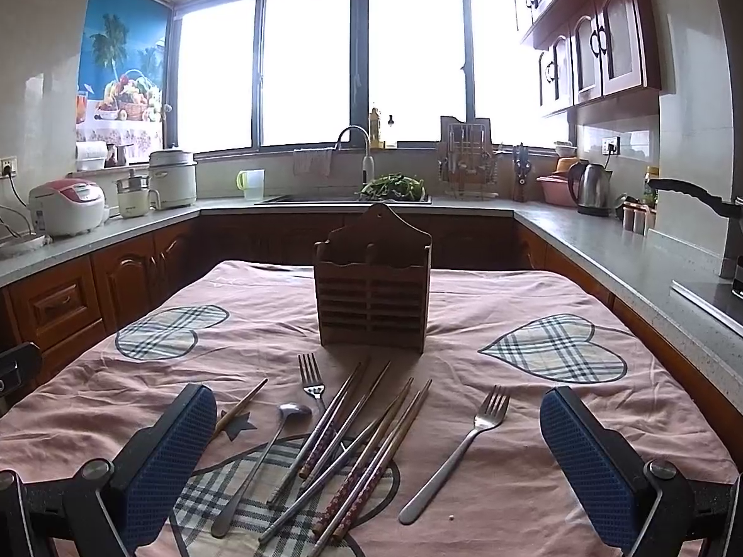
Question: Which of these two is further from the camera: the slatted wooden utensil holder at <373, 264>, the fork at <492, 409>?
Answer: The slatted wooden utensil holder is more distant.

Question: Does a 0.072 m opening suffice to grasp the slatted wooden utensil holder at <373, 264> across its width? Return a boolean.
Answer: False

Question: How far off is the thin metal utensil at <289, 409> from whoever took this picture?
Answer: Looks like 37.1 cm.

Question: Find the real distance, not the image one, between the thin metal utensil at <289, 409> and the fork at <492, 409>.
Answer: About 20.7 cm, straight-line.

